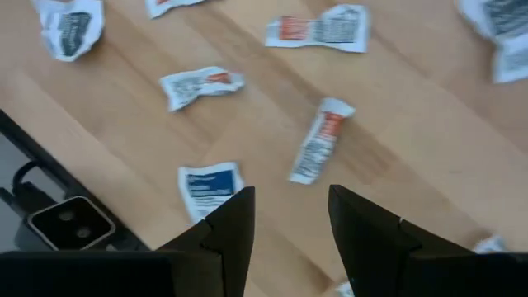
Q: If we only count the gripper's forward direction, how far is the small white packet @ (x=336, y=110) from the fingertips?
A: Close to 2.8 in.
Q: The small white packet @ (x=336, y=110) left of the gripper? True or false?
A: false
